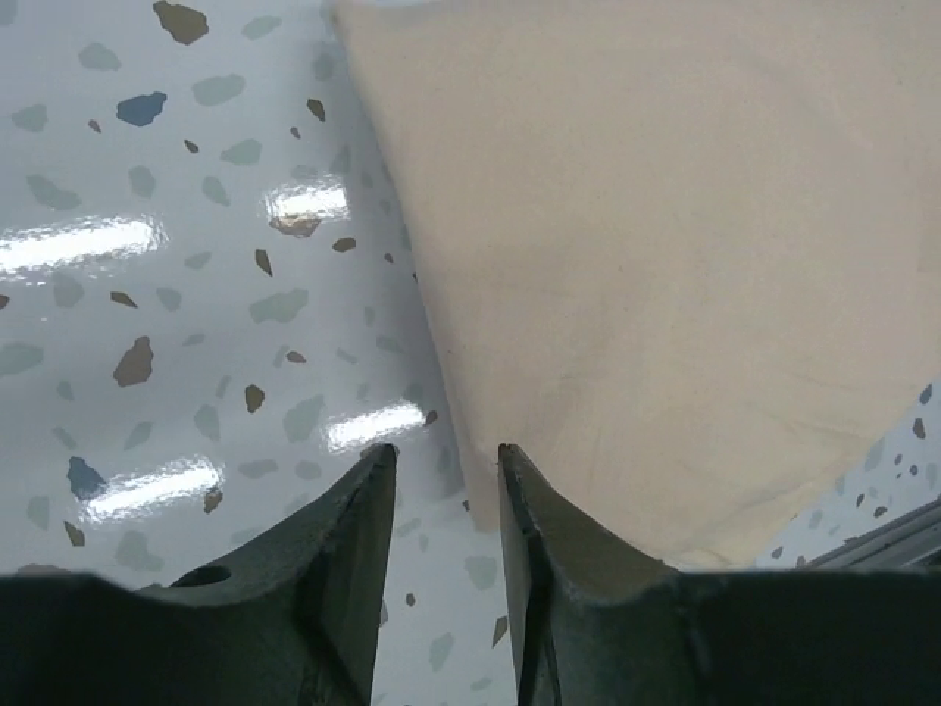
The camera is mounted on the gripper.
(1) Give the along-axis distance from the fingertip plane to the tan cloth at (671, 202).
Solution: 12.5 centimetres.
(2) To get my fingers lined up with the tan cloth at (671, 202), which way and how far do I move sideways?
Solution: 8.9 centimetres to the right.
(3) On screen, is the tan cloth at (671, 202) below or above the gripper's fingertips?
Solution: Above.
